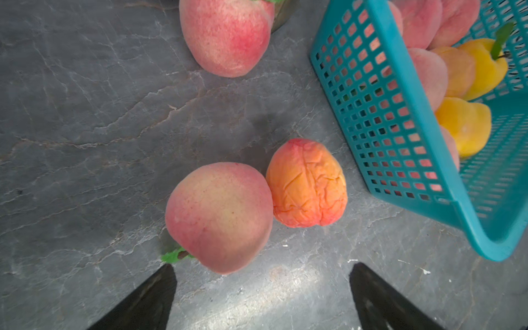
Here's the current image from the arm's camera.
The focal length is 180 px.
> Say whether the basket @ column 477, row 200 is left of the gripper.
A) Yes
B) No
B
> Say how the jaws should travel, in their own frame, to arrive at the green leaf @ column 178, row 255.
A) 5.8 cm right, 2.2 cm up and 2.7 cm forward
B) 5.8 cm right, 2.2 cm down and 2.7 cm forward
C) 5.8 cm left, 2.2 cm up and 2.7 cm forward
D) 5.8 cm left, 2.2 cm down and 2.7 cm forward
D
